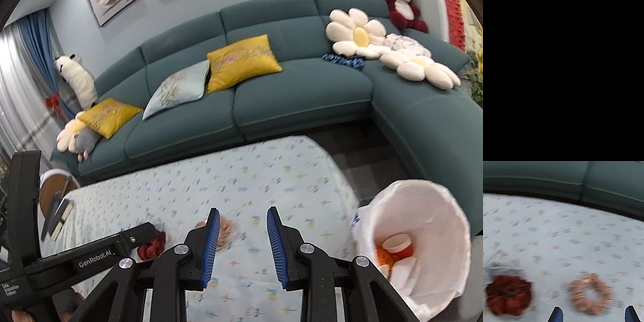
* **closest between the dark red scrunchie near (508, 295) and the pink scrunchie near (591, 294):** dark red scrunchie
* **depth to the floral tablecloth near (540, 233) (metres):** 0.355
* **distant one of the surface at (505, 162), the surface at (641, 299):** surface at (505, 162)
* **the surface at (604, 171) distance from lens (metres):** 0.714
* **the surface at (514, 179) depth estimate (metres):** 0.750
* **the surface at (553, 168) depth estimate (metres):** 0.719
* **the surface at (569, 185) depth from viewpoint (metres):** 0.756
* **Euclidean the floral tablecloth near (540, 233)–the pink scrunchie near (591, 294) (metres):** 0.170
